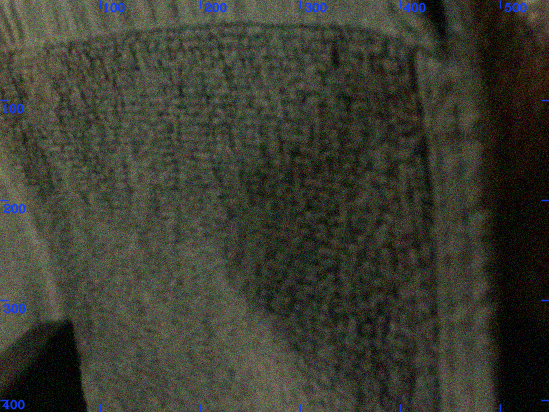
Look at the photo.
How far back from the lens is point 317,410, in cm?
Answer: 14.5 centimeters
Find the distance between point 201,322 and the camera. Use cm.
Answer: 15.8 centimeters
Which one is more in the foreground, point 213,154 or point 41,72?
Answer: Point 213,154
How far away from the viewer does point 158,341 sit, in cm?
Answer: 17.4 centimeters
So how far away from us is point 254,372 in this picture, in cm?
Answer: 15.3 centimeters
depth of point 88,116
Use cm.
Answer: 15.8 centimeters
